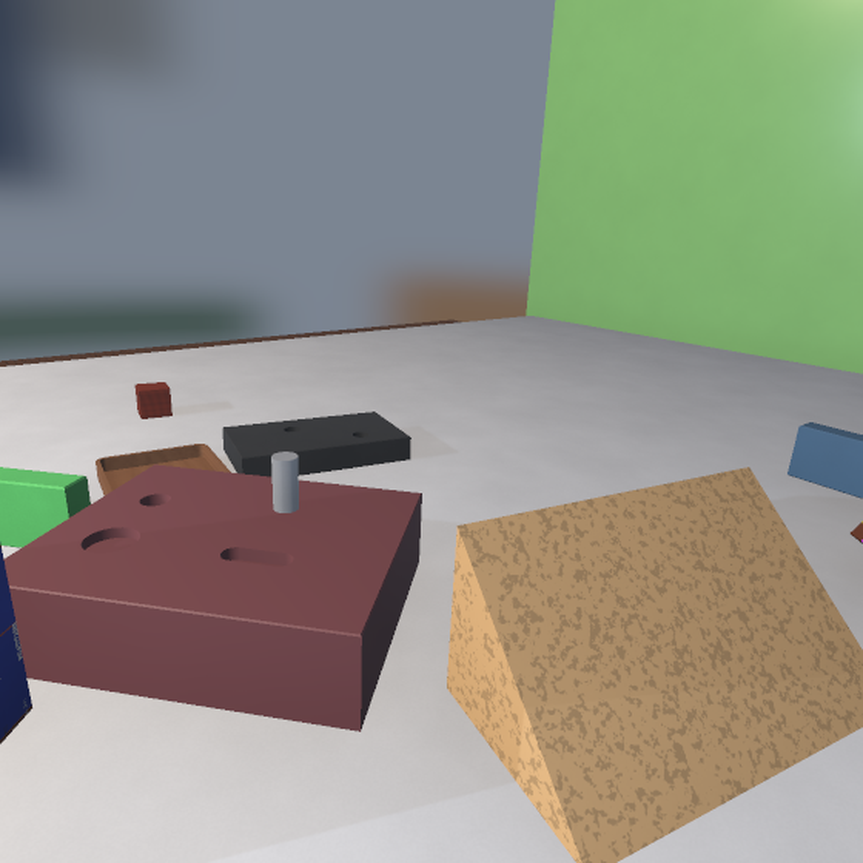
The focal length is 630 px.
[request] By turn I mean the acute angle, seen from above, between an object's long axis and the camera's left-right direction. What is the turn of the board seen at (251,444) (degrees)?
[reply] 28
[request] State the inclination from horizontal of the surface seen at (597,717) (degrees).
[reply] 40
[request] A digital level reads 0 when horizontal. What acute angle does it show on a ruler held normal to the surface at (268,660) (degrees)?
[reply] 0
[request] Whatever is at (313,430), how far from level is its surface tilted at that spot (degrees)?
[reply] 0
